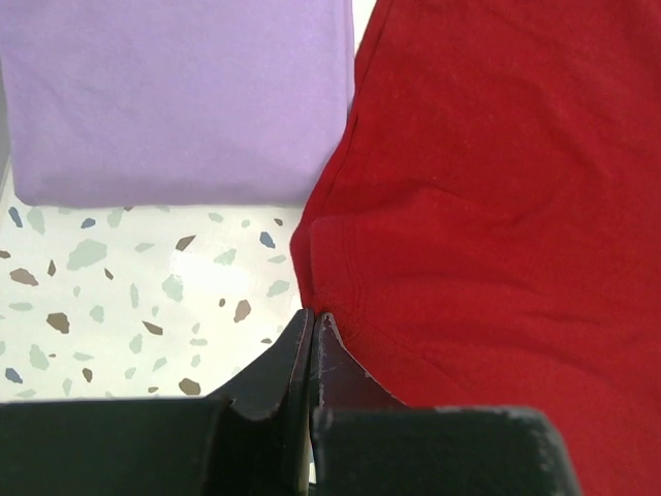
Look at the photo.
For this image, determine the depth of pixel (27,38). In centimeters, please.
About 26.9 centimeters
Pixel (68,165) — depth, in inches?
About 10.9 inches
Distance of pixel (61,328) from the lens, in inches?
About 12.6 inches
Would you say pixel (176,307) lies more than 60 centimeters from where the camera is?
No
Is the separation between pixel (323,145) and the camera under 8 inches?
No
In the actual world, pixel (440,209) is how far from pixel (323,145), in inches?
About 4.2 inches
